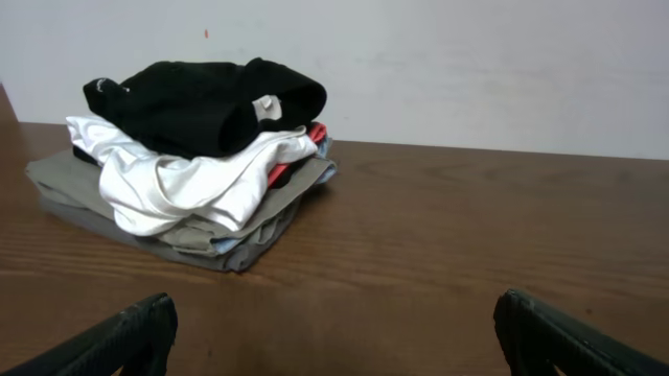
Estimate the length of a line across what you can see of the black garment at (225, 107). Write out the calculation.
True size ≈ 24.6 cm
Edge pixels: (93, 112), (324, 104)
Apparent size = sqrt((324 - 93)^2 + (112 - 104)^2) = 231 px
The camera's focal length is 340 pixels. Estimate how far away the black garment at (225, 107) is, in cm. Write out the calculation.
Distance = focal length * true size / apparent size = 340 * 24.6 / 231 = 36.2 cm
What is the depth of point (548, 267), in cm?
36.7
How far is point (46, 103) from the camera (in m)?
0.580
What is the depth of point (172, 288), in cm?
30.7
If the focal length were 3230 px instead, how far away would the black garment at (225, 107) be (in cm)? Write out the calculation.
Distance = focal length * true size / apparent size = 3230 * 24.6 / 231 = 344.0 cm
